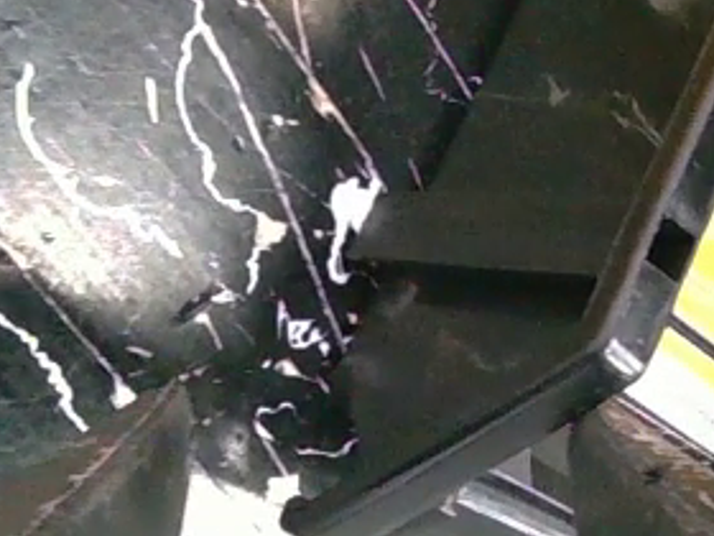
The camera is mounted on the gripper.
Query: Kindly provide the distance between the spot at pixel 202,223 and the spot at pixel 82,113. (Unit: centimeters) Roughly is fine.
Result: approx 3 cm
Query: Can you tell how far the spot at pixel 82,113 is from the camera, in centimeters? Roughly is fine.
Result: 17 cm from the camera.
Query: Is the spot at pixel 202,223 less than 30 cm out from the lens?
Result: yes
